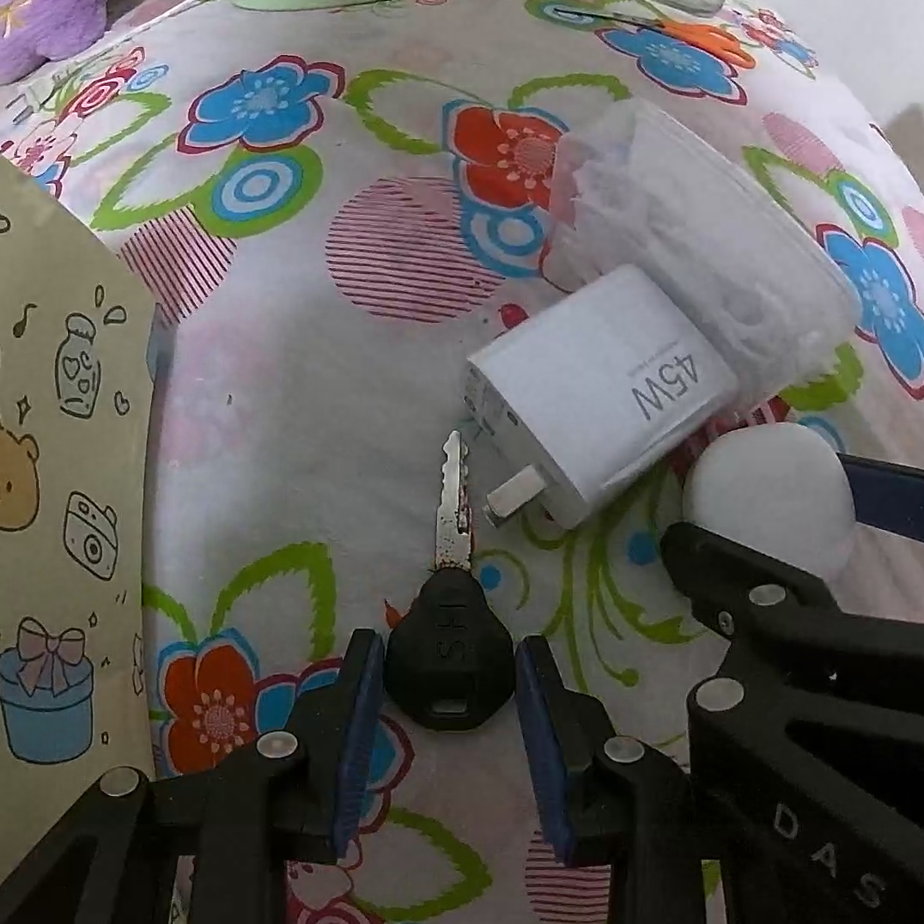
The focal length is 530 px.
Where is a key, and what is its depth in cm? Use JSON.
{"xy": [450, 656], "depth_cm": 12.0}
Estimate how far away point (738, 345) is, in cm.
11.3
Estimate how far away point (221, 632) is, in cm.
12.8
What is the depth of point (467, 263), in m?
0.151
